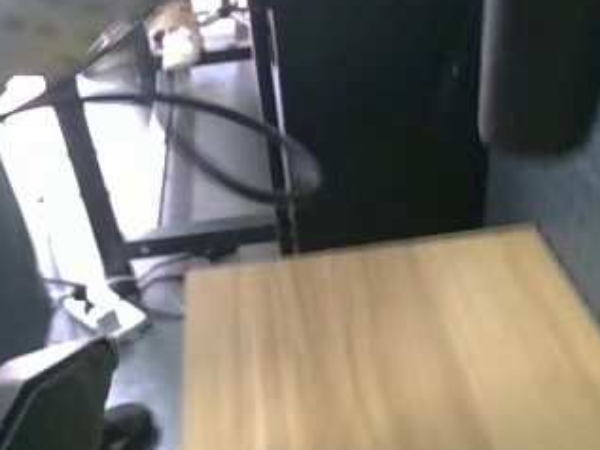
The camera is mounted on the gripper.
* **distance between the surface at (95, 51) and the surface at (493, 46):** 20.3 cm
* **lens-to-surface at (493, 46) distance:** 38.6 cm
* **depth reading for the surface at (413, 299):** 55.8 cm
